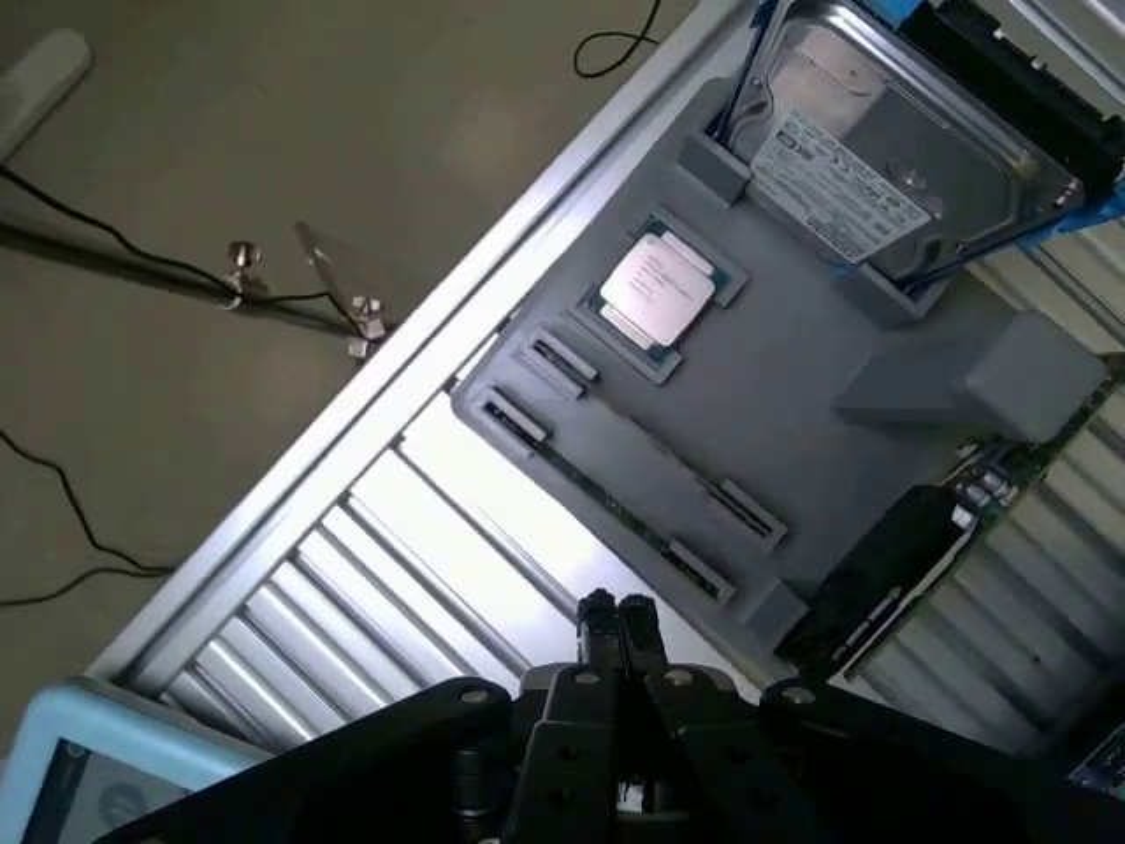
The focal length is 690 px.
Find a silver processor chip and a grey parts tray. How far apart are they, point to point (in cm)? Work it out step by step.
Silver processor chip: at (654, 285), depth ≈ 31.4 cm
Grey parts tray: at (791, 422), depth ≈ 32.3 cm
Offset across the image ≈ 9.0 cm
Depth offset = 32.3 - 31.4 = 0.9 cm
Total distance = sqrt(offset across the image^2 + depth offset^2) = sqrt(9.0^2 + 0.9^2) = 9.0 cm
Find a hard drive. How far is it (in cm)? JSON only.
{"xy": [876, 162], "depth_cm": 22.2}
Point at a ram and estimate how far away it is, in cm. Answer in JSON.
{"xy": [607, 496], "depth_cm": 32.8}
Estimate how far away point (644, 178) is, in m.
0.327
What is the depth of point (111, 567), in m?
1.234
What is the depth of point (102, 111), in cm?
122.2
